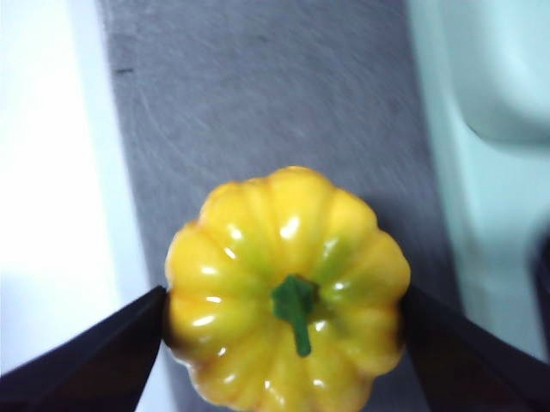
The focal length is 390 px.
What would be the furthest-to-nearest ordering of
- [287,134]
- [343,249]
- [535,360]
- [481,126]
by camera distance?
1. [287,134]
2. [481,126]
3. [343,249]
4. [535,360]

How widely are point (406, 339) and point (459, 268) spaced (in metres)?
0.057

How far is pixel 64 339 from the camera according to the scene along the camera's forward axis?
0.669ft

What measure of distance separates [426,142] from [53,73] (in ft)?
0.657

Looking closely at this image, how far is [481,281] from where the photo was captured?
14.3 cm

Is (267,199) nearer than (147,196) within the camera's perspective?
Yes

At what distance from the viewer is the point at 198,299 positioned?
0.101m

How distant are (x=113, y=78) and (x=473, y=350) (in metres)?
0.205

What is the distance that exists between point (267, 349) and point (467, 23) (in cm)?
11.4

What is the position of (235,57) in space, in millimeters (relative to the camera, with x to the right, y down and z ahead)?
(-25, -78, 204)

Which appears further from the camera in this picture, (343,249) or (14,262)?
(14,262)

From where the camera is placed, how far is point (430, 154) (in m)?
0.200

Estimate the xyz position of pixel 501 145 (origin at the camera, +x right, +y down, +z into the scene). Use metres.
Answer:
(0.080, -0.022, 0.142)

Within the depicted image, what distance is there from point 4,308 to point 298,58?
0.203 metres

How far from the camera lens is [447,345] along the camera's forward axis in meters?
0.089

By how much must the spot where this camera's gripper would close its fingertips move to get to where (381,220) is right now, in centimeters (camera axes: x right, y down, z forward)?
(5.0, -2.2, 7.5)

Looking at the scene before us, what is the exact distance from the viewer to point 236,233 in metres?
0.101

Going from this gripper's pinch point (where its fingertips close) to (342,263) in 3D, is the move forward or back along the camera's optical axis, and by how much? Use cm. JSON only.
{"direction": "back", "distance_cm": 2.1}

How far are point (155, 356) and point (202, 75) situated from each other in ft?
0.478

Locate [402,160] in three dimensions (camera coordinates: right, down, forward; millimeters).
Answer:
(62, -23, 199)

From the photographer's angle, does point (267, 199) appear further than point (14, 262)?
No

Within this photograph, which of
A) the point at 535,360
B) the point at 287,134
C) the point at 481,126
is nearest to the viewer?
the point at 535,360

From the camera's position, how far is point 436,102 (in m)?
0.148

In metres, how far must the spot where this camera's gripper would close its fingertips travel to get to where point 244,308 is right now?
0.027

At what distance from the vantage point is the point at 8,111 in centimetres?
20.8

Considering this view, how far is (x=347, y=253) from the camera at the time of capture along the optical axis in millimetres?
102

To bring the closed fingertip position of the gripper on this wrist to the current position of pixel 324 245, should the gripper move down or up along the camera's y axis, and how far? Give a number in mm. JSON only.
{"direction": "up", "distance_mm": 19}
